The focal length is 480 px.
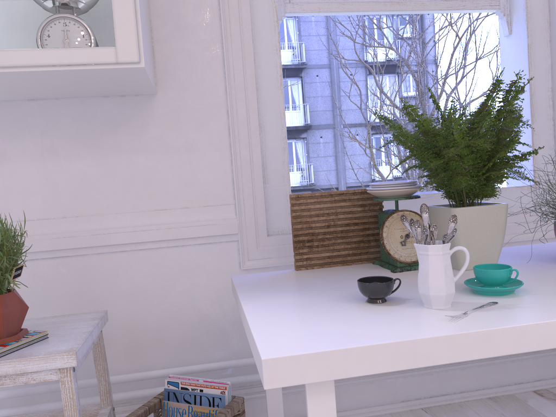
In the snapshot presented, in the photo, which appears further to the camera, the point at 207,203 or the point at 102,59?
the point at 207,203

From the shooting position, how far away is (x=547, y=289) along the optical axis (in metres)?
1.05

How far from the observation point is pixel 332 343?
80 cm

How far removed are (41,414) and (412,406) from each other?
129 centimetres

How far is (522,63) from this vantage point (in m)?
2.00

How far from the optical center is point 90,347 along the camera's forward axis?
1.34 meters

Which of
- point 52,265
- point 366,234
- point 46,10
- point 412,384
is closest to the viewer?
point 46,10

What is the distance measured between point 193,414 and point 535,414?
1215 millimetres

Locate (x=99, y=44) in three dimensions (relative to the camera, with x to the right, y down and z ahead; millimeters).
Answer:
(-475, -438, 1283)

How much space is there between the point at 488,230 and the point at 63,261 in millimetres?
1365

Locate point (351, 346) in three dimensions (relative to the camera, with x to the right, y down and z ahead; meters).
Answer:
(0.12, 0.23, 0.79)

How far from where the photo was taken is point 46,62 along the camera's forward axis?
1263mm

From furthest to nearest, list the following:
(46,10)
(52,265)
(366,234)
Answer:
(52,265)
(366,234)
(46,10)

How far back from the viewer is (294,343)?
0.82 meters

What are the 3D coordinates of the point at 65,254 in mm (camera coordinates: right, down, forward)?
(-731, 158, 1657)

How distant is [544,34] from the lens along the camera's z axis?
1968 mm

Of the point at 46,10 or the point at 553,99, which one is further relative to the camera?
the point at 553,99

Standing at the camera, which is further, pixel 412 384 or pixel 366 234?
pixel 412 384

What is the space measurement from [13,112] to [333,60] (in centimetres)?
408

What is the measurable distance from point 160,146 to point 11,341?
793 mm

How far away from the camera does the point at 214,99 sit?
68.0 inches

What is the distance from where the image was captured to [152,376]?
5.46 feet

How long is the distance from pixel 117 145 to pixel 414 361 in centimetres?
127
